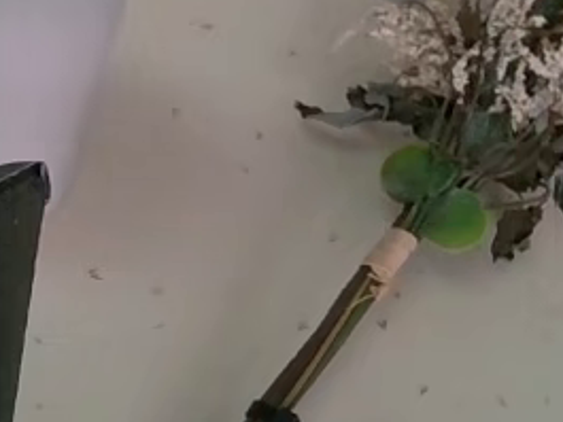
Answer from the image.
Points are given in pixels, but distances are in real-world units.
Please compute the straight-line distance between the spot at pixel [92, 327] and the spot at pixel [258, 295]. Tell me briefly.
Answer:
Estimated: 0.064 m.
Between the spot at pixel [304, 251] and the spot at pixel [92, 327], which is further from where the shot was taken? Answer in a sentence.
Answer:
I'd go with the spot at pixel [304, 251].
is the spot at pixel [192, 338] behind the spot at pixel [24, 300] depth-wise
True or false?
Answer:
True.
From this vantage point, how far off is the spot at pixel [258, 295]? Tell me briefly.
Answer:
0.318 m from the camera.
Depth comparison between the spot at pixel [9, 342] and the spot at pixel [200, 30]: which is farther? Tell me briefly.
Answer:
the spot at pixel [200, 30]
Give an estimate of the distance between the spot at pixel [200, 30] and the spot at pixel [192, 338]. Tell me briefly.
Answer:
Straight line: 0.143 m.
